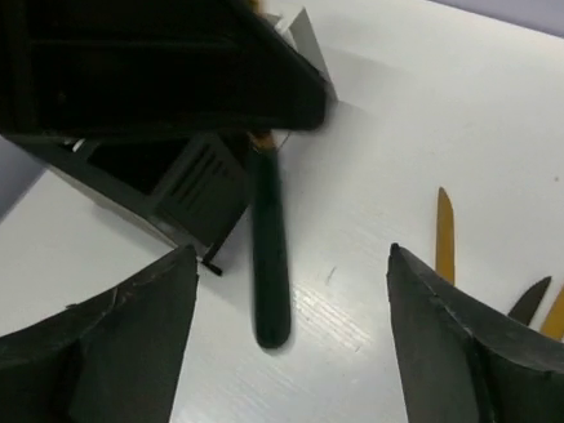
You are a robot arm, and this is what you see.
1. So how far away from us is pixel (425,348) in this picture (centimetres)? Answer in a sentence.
From the viewpoint of this photo, pixel (425,348) is 10.1 cm away.
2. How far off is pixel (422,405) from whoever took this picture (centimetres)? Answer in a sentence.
In camera coordinates, pixel (422,405) has a depth of 10.3 cm.
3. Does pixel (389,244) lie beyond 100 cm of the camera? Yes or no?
no
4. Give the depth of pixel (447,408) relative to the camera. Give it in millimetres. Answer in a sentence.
Seen from the camera, pixel (447,408) lies at a depth of 85 mm.
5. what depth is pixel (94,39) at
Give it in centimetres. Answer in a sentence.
Relative to the camera, pixel (94,39) sits at a depth of 12.3 cm.
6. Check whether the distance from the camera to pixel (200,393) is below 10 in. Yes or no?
no
